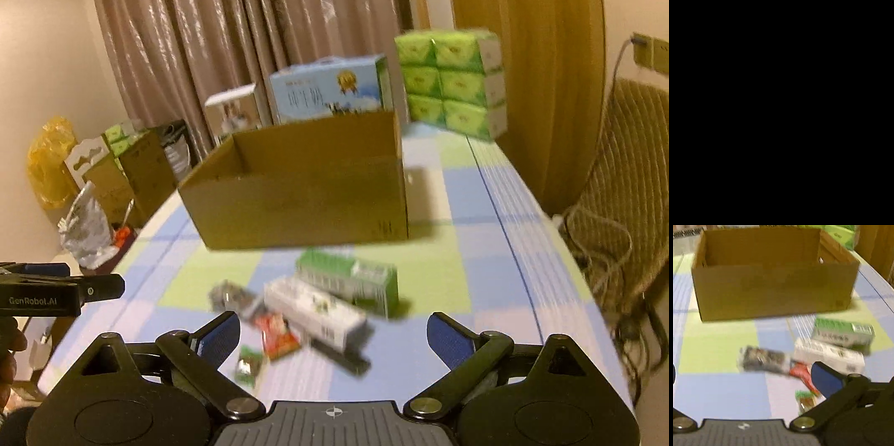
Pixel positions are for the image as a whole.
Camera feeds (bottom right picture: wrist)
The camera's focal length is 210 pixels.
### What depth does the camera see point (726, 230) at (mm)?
About 477 mm

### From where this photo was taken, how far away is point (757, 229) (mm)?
About 499 mm

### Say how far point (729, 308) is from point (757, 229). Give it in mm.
About 248 mm

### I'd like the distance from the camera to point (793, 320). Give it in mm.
About 455 mm

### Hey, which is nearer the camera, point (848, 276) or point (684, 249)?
Point (848, 276)

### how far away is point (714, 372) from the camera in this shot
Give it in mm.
About 338 mm

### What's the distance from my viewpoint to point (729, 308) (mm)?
About 406 mm

